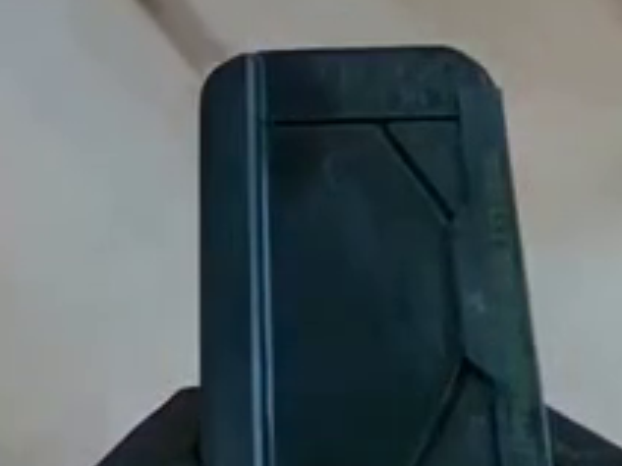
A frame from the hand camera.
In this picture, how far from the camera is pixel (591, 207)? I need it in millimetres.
~217 mm
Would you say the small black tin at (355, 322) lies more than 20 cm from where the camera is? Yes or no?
no
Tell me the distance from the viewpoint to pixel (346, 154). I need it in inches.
~3.6 in
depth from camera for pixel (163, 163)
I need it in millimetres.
~221 mm
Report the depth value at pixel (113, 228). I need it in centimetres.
~21.6 cm
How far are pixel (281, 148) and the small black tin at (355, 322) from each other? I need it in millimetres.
~18 mm
